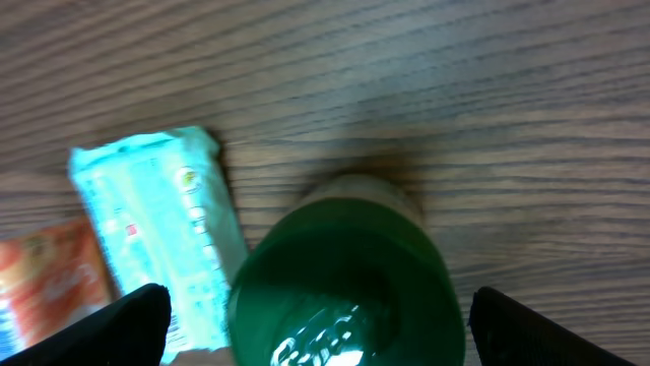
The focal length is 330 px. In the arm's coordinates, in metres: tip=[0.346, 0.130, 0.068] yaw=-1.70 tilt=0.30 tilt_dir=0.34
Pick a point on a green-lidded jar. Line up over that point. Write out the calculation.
Green-lidded jar: pixel (343, 301)
Going straight down, the gripper lands at: (321, 302)
Offset right in the image: about 0.006 m
Offset up in the image: about 0.006 m
Image right, in the arm's axes = (cos(yaw), sin(yaw)) = (cos(-1.70), sin(-1.70)) = (-0.129, -0.992)
Image up, in the arm's axes = (-sin(yaw), cos(yaw)) = (0.992, -0.129)
Move = offset right * image right + offset up * image up = 0.006 * (-0.129, -0.992) + 0.006 * (0.992, -0.129) = (0.005, -0.007) m
Target = tip + move = (0.346, 0.130) + (0.005, -0.007) = (0.351, 0.123) m
Length of the move = sqrt(0.005^2 + (-0.007)^2) = 0.009 m
Lined up before moving (within 0.02 m)? 0.009 < 0.02, so yes
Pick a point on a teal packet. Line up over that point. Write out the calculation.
Teal packet: pixel (147, 179)
Going straight down, the gripper lands at: (321, 302)
Offset right in the image: about -0.089 m
Offset up in the image: about 0.025 m
Image right, in the arm's axes = (cos(yaw), sin(yaw)) = (cos(-1.70), sin(-1.70)) = (-0.129, -0.992)
Image up, in the arm's axes = (-sin(yaw), cos(yaw)) = (0.992, -0.129)
Move = offset right * image right + offset up * image up = -0.089 * (-0.129, -0.992) + 0.025 * (0.992, -0.129) = (0.036, 0.085) m
Target = tip + move = (0.346, 0.130) + (0.036, 0.085) = (0.382, 0.215) m
Length of the move = sqrt(0.036^2 + 0.085^2) = 0.092 m
Lined up before moving (within 0.02 m)? 0.092 >= 0.02, so no
